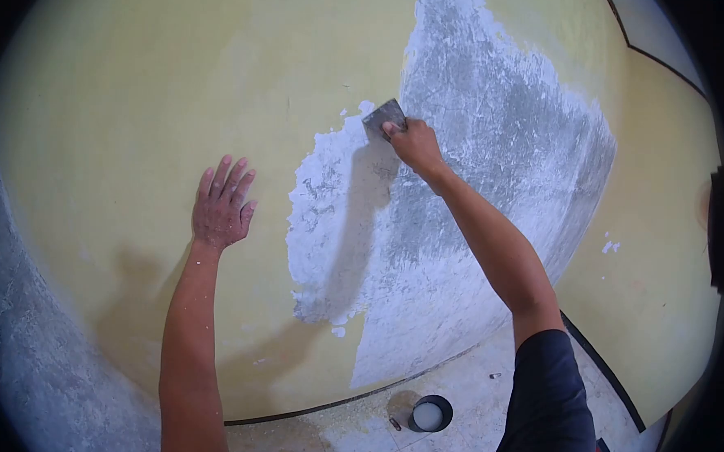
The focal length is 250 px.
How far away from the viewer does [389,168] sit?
47.6 centimetres

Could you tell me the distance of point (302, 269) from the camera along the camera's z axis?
532 mm

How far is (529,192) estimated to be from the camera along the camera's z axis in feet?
2.446

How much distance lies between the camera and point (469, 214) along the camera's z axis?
1.058 ft

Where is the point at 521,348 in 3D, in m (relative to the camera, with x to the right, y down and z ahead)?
(0.193, 0.143, 0.228)

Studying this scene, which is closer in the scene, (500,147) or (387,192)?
(387,192)

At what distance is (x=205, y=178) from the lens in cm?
34.1

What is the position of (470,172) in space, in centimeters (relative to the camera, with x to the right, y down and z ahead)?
(27.0, -13.2, 57.3)

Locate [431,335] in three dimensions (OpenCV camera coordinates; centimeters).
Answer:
(32.6, 49.9, 104.5)

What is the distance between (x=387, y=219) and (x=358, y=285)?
196 mm

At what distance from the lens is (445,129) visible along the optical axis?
1.567 ft

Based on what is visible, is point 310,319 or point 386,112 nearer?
point 386,112

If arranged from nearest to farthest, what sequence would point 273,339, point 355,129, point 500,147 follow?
1. point 355,129
2. point 500,147
3. point 273,339

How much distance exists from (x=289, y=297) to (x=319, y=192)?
10.91 inches

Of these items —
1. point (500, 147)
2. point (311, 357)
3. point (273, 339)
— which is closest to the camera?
point (500, 147)

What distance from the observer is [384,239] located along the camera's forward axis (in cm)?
57.8

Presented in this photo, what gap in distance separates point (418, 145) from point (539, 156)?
0.624 meters

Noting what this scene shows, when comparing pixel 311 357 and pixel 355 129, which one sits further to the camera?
pixel 311 357

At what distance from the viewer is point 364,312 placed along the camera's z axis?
28.13 inches

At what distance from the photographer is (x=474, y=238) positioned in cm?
33.0

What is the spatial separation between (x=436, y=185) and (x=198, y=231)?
1.284 ft

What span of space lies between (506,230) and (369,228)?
303 mm

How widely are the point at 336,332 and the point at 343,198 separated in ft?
1.494
